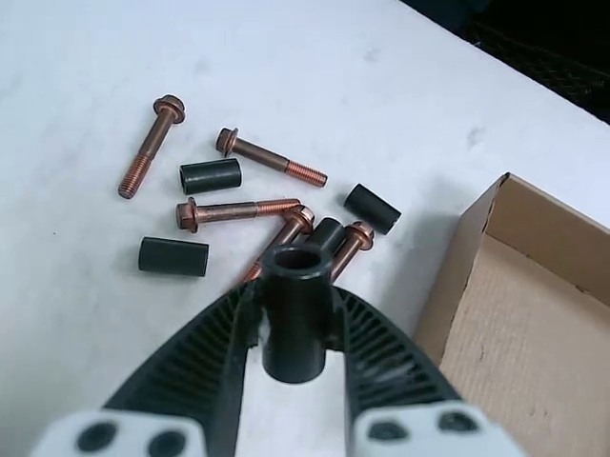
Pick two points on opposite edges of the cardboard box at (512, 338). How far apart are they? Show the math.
Real span ≈ 14.8 cm
Opposite edges: (512, 174), (512, 433)
Span in pixels = 433 - 174 = 259 px
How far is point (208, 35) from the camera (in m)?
0.339
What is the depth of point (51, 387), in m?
0.196
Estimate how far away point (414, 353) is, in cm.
10.1
